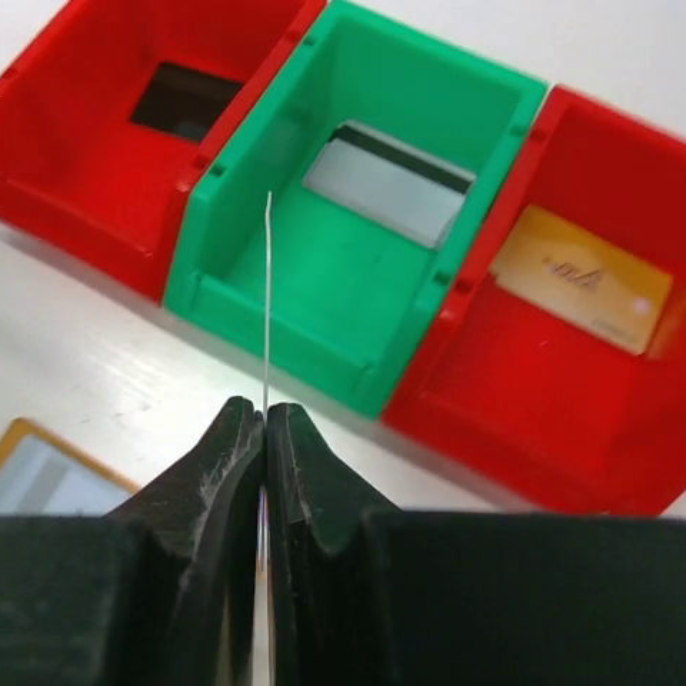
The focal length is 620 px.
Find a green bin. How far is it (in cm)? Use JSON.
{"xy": [345, 243], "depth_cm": 35.3}
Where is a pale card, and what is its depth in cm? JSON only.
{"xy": [383, 185], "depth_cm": 36.0}
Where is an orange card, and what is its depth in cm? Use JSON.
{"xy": [582, 277], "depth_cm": 34.0}
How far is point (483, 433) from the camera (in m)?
0.273
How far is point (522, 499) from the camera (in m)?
0.303
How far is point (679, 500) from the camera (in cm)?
30.4
